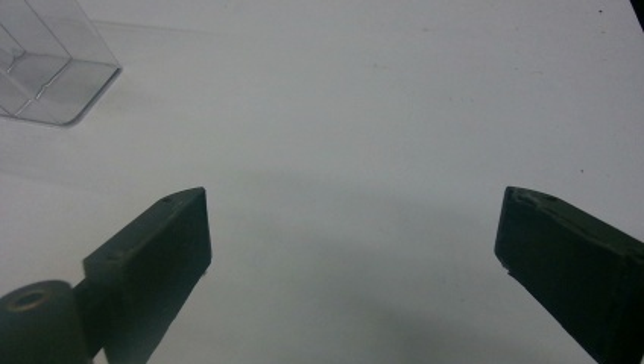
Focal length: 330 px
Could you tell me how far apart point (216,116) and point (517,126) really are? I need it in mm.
Roughly 178mm

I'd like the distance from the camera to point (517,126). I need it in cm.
Roughly 18.7cm

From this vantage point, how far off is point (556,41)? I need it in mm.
Roughly 224mm

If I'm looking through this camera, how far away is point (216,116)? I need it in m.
Roughly 0.204m

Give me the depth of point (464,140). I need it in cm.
Roughly 18.3cm

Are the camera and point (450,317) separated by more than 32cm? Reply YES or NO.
NO

